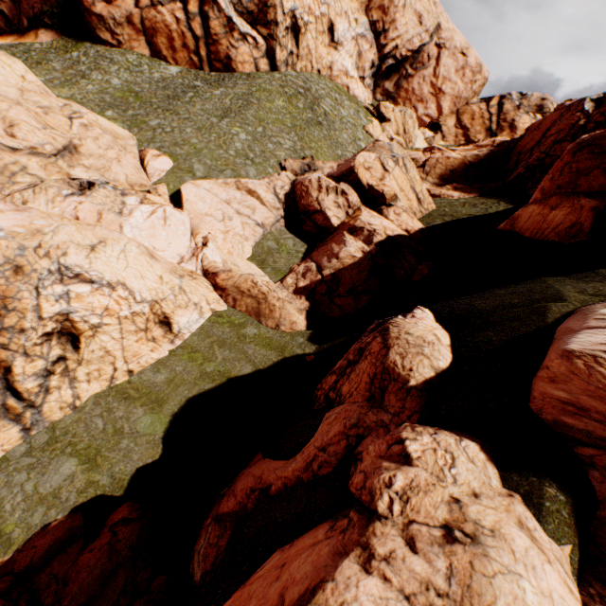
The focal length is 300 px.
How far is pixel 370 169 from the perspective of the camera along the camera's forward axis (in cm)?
2683

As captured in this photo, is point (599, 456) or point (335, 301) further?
point (335, 301)

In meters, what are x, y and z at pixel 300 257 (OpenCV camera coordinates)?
(-0.19, -3.73, 24.61)

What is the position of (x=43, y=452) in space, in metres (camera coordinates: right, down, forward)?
(-10.66, 6.11, 12.42)

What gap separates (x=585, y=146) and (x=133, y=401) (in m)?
27.5

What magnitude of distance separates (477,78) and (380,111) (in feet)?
82.6

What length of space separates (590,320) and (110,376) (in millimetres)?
18150

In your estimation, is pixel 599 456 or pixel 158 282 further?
pixel 158 282

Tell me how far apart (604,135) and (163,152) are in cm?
3162

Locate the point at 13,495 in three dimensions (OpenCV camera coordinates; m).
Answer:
(-10.76, 7.16, 11.27)

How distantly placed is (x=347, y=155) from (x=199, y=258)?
88.7 ft

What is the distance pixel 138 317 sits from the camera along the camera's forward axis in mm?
14719

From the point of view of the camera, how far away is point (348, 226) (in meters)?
24.2

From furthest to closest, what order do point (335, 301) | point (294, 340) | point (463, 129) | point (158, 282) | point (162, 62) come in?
1. point (463, 129)
2. point (162, 62)
3. point (335, 301)
4. point (294, 340)
5. point (158, 282)

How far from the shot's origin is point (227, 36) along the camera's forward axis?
37906 mm

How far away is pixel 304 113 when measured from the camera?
38.6 metres

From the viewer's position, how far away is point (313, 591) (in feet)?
13.0

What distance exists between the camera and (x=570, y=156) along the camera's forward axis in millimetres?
17516

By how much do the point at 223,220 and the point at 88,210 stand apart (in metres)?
9.24

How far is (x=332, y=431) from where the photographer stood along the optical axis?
28.3ft

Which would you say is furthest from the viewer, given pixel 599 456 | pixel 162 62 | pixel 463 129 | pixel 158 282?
pixel 463 129

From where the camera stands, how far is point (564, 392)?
5.84 metres
